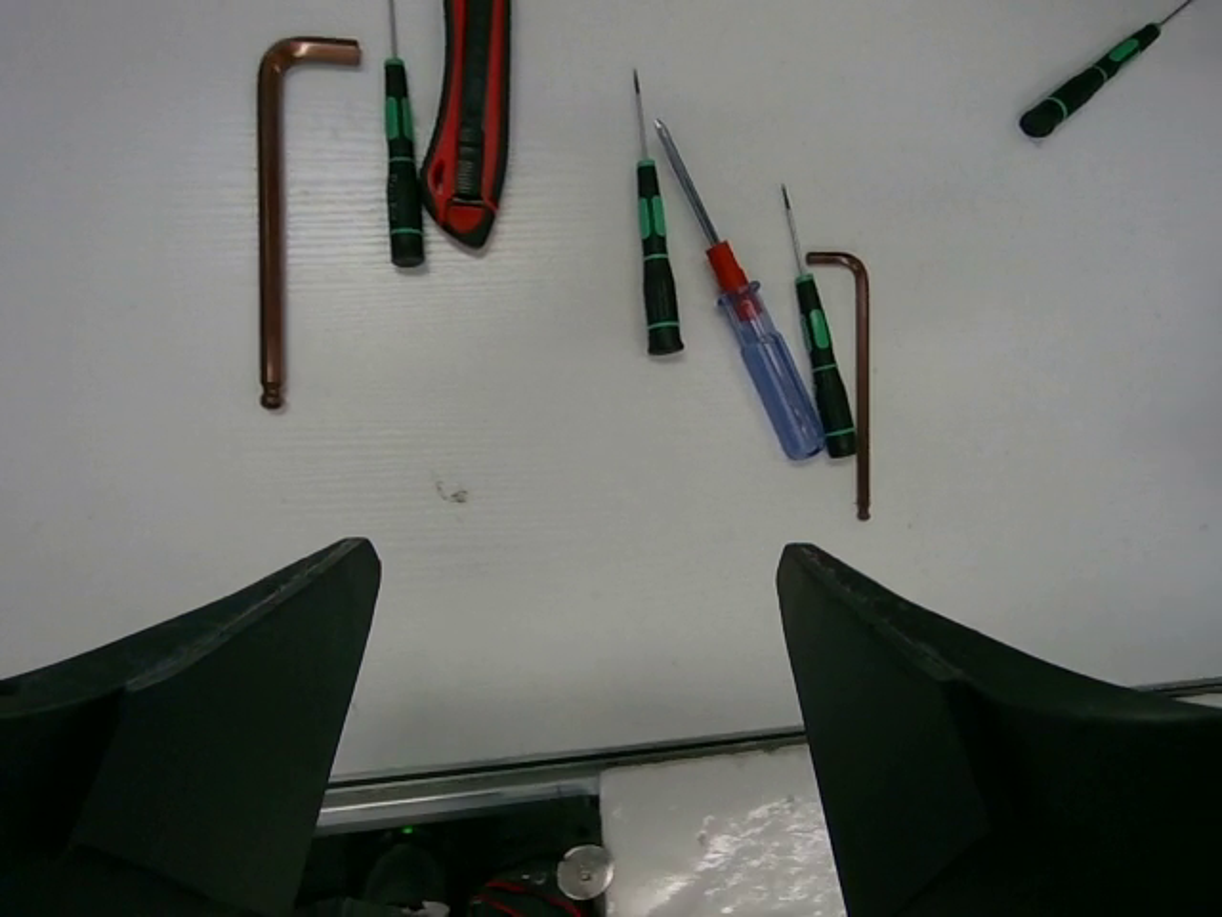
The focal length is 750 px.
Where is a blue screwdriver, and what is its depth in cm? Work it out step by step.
Position in the image: (766, 354)
Opposite edges: (662, 122), (811, 455)
Apparent size = √((811 − 662)² + (455 − 122)²) = 365 px
Physical size ≈ 18.8 cm
Depth = focal length × physical size / apparent size = 750 × 18.8 / 365 = 38.6 cm
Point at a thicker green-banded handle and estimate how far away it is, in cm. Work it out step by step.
Position in the image: (829, 386)
Opposite edges: (800, 275), (845, 455)
Apparent size = √((845 − 800)² + (455 − 275)²) = 186 px
Physical size ≈ 9.7 cm
Depth = focal length × physical size / apparent size = 750 × 9.7 / 186 = 39.1 cm
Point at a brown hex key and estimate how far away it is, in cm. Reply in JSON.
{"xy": [291, 52], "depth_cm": 35.0}
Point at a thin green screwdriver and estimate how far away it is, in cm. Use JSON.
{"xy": [401, 134], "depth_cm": 35.4}
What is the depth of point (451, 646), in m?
0.38
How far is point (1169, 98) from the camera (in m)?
0.42
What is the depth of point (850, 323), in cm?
40.2
